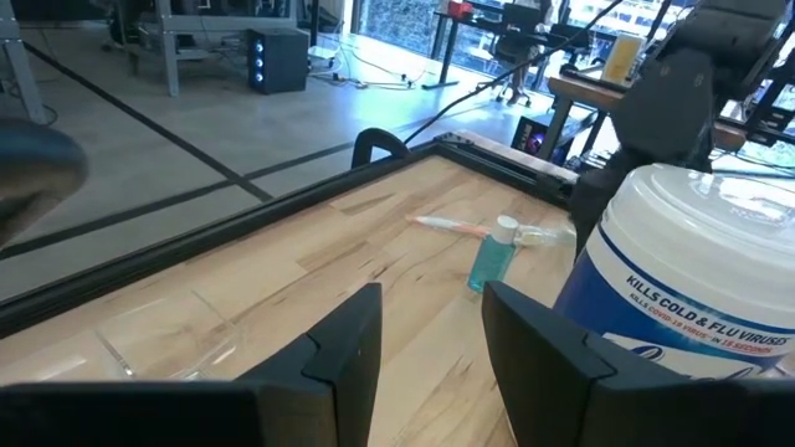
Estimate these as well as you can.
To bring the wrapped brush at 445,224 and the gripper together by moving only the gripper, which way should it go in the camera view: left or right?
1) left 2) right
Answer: 2) right
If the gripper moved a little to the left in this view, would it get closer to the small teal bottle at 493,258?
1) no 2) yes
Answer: 1) no
